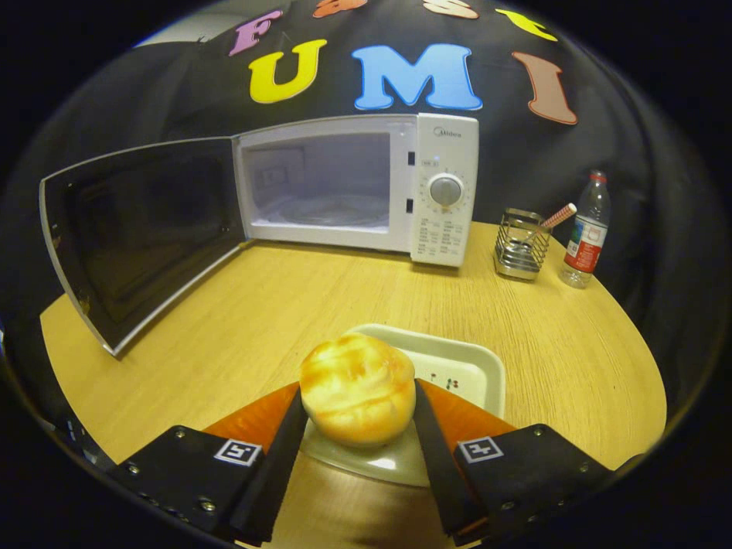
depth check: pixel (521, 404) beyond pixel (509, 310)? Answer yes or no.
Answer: no
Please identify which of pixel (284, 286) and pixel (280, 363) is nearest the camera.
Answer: pixel (280, 363)
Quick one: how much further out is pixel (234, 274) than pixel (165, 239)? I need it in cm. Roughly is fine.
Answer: 10
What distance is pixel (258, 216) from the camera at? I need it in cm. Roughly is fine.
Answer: 44
